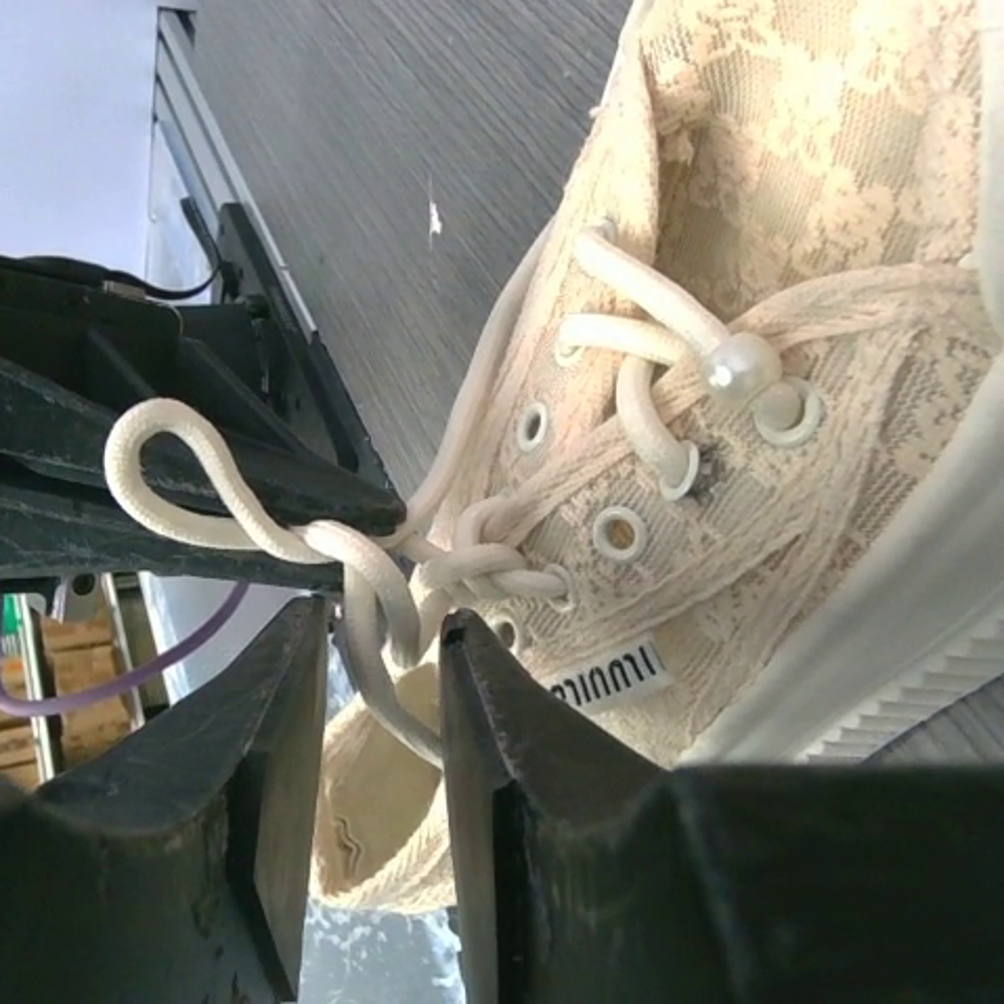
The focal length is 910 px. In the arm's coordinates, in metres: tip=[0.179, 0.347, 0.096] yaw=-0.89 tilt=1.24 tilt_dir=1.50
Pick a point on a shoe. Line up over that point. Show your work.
Shoe: pixel (776, 516)
Spot straight below the gripper: (759, 570)
Error right in the picture ≈ 0.047 m
Error up in the picture ≈ 0.022 m
Picture right, in the arm's axes = (cos(yaw), sin(yaw)) = (cos(-0.89), sin(-0.89)) = (0.629, -0.777)
Picture up, in the arm's axes = (-sin(yaw), cos(yaw)) = (0.777, 0.629)
Move = error right × picture right + error up × picture up = 0.047 × (0.629, -0.777) + 0.022 × (0.777, 0.629) = (0.047, -0.023) m
Target = tip + move = (0.179, 0.347) + (0.047, -0.023) = (0.226, 0.324) m
Length of the move = √(0.047² + (-0.023)²) = 0.052 m
Lined up before moving (within 0.02 m)? 0.052 ≥ 0.02, so no
